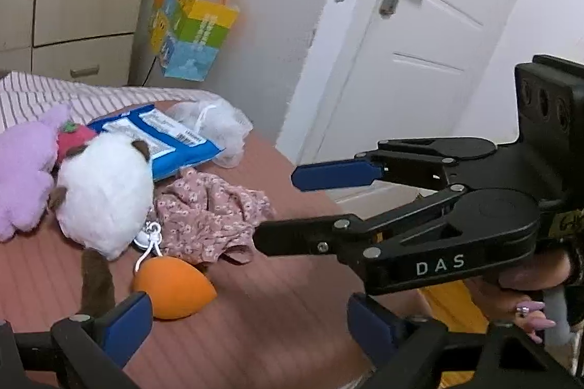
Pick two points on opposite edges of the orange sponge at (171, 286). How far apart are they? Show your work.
Actual size ≈ 4.5 cm
Endpoints: (149, 258), (193, 313)
Apparent size = √((193 − 149)² + (313 − 258)²) = 70 px
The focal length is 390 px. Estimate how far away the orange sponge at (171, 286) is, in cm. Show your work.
Distance = focal length × actual size / apparent size = 390 × 4.5 / 70 = 25.1 cm
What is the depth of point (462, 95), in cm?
124.5
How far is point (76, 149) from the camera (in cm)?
24.4
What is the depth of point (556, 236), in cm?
14.8
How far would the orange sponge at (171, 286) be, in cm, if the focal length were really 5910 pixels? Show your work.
Distance = focal length × actual size / apparent size = 5910 × 4.5 / 70 = 379.9 cm
